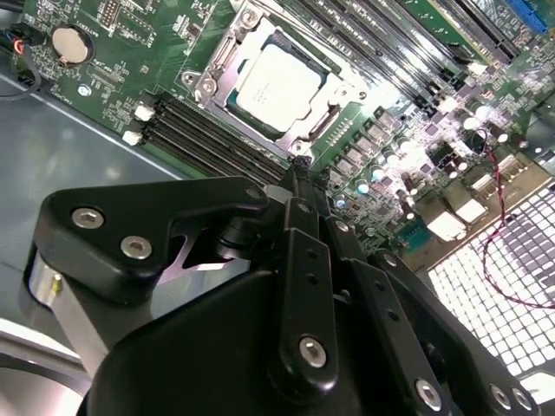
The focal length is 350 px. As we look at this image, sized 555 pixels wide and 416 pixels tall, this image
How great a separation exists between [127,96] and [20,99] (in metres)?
0.06

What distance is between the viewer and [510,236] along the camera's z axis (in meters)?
0.21

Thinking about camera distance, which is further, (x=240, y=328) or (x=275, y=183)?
(x=275, y=183)

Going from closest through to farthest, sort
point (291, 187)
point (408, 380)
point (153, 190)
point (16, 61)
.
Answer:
point (408, 380) → point (153, 190) → point (291, 187) → point (16, 61)

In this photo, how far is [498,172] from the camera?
211 millimetres

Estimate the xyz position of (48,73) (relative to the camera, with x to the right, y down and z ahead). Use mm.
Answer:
(-144, -84, 215)

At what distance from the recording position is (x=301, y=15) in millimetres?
190

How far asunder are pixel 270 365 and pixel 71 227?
0.153ft

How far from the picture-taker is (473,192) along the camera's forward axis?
9.19 inches

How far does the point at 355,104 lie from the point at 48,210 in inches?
7.53

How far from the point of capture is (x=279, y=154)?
0.24 meters

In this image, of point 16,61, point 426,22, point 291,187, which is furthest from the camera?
point 16,61

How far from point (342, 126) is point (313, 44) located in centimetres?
5.6

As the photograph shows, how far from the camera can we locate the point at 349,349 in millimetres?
77

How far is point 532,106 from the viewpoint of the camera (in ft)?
0.71

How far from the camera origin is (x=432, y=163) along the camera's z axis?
242 millimetres

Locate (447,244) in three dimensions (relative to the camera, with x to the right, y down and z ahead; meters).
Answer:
(0.124, 0.028, 0.248)

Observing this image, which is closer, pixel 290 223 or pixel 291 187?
pixel 290 223

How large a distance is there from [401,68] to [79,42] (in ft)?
0.63

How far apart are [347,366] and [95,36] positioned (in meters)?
0.22

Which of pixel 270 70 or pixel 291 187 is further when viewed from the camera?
pixel 270 70

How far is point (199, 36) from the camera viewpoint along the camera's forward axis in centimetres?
20.0

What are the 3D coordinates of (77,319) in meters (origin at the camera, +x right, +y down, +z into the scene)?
(-0.039, 0.022, 0.068)
